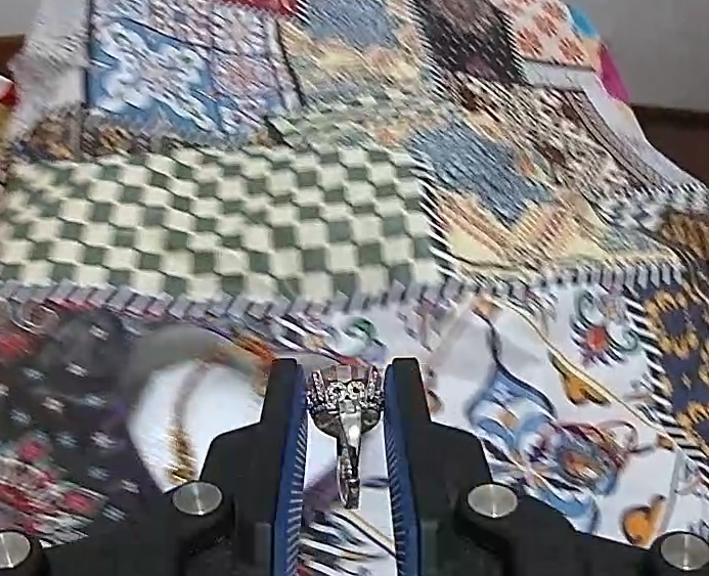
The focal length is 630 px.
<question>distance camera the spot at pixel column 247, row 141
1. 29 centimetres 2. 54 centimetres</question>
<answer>2</answer>
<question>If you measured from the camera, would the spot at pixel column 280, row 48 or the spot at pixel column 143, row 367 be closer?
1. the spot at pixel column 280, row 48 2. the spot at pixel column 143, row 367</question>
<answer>2</answer>
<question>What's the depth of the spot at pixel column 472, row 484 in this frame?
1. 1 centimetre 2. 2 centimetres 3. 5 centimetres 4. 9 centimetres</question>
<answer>4</answer>
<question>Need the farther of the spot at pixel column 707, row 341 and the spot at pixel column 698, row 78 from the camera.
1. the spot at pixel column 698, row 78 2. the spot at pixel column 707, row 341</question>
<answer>1</answer>
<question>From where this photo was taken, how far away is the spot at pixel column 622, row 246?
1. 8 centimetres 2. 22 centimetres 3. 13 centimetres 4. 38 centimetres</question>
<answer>4</answer>
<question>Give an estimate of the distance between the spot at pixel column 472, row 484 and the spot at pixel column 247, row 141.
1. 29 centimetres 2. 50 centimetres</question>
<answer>2</answer>
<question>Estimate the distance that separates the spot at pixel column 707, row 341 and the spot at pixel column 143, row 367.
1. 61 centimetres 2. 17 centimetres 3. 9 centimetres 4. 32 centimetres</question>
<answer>4</answer>
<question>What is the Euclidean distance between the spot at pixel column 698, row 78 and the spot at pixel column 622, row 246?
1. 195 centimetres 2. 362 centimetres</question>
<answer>1</answer>
